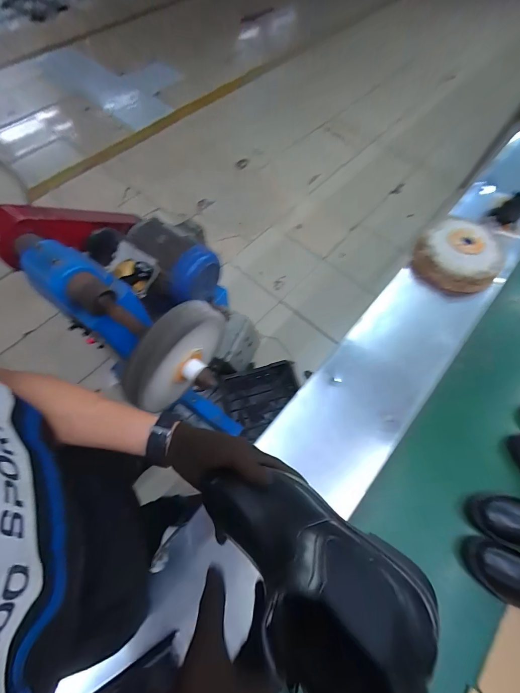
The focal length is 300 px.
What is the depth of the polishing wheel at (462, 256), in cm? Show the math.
Edges: (410, 261), (504, 261)
Real size ≈ 25.9 cm
Apparent size = 504 − 410 = 94 px
Depth = focal length × real size / apparent size = 300 × 25.9 / 94 = 82.7 cm
